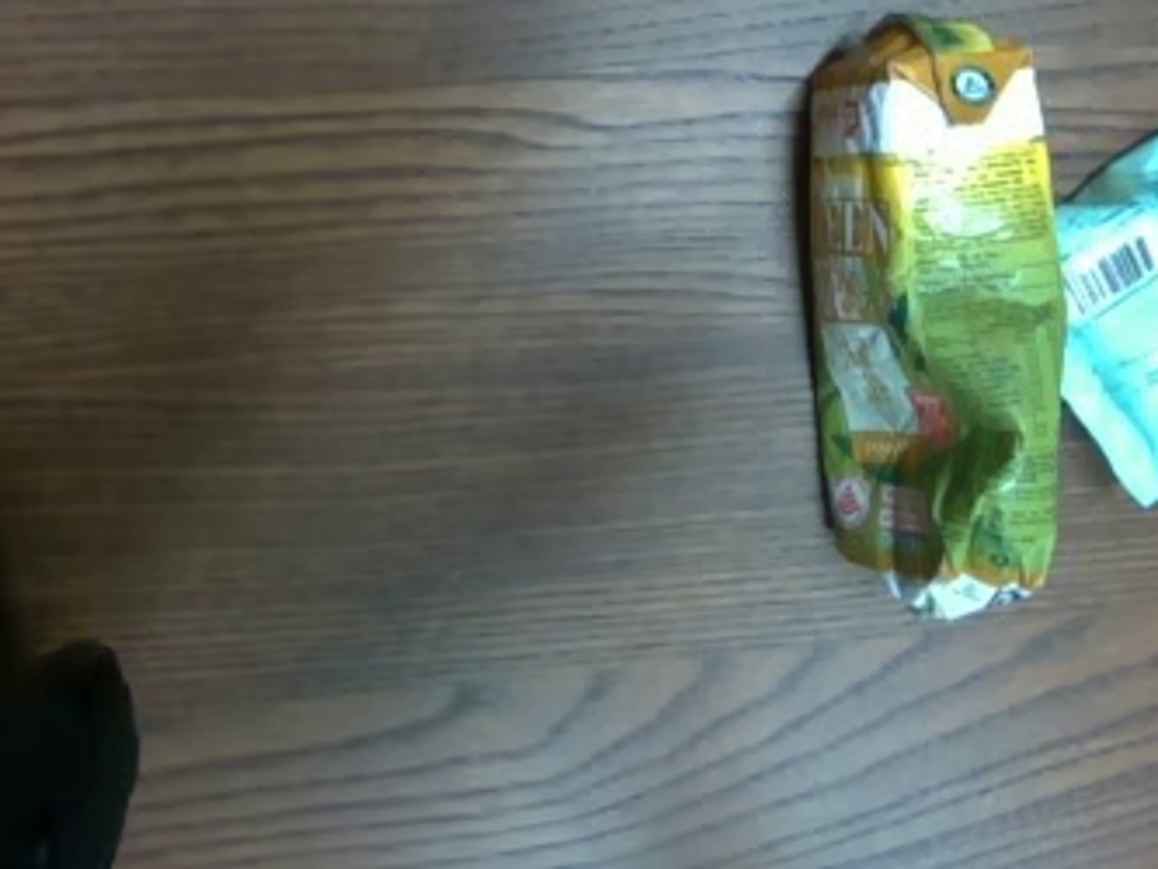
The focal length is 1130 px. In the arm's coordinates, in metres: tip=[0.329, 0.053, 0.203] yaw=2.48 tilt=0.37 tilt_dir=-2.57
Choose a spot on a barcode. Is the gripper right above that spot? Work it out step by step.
Barcode: at (1124, 269)
Spot straight below the gripper: (604, 348)
Error right in the picture ≈ 0.135 m
Error up in the picture ≈ 0.022 m
Picture right, in the arm's axes = (cos(yaw), sin(yaw)) = (cos(2.48), sin(2.48)) = (-0.789, 0.614)
Picture up, in the arm's axes = (-sin(yaw), cos(yaw)) = (-0.614, -0.789)
Move = error right × picture right + error up × picture up = 0.135 × (-0.789, 0.614) + 0.022 × (-0.614, -0.789) = (-0.120, 0.066) m
Goal = tip + move = (0.329, 0.053) + (-0.120, 0.066) = (0.209, 0.119) m
Distance to move = √((-0.120)² + 0.066²) = 0.137 m
Lined up (within 0.02 m)? 0.137 ≥ 0.02, so no
